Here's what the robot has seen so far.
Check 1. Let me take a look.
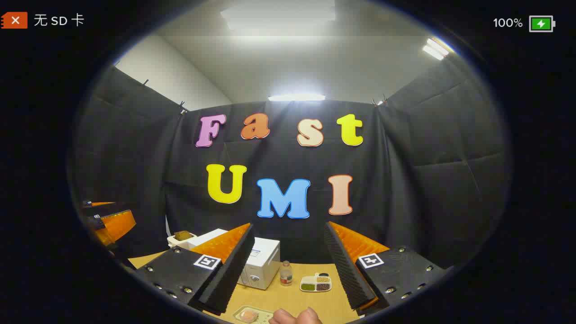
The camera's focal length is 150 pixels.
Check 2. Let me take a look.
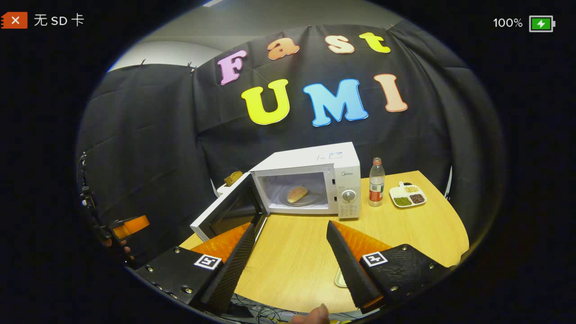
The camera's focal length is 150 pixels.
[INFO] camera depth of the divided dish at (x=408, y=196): 0.42 meters
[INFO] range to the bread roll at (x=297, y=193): 0.63 meters
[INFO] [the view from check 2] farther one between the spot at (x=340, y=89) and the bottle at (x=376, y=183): the spot at (x=340, y=89)
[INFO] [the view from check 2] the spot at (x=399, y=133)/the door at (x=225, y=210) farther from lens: the spot at (x=399, y=133)
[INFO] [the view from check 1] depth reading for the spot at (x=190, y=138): 0.94 meters
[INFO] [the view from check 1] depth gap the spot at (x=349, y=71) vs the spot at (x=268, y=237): 0.78 meters
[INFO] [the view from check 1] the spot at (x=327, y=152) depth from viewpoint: 0.87 meters
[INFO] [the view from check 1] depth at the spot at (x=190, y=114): 1.00 meters
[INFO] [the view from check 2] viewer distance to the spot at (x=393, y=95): 0.54 meters
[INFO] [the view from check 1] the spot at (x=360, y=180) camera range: 0.82 meters
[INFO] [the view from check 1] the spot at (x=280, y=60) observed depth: 1.50 meters
